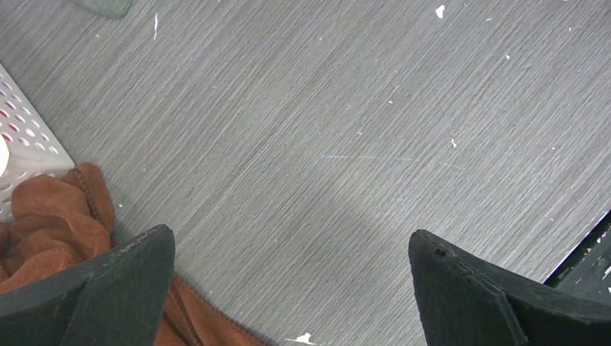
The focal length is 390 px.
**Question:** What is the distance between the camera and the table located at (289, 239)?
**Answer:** 31.1 centimetres

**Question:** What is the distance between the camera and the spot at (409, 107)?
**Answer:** 31.2 centimetres

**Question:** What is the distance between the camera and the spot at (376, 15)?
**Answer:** 32.4 centimetres

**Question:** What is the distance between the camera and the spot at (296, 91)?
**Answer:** 32.5 centimetres

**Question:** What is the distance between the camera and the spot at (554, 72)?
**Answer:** 30.2 centimetres

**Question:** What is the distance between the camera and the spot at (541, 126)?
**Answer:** 29.9 centimetres

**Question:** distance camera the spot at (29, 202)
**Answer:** 28.9 centimetres

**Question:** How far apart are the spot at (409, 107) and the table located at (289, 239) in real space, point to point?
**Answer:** 14.0 centimetres

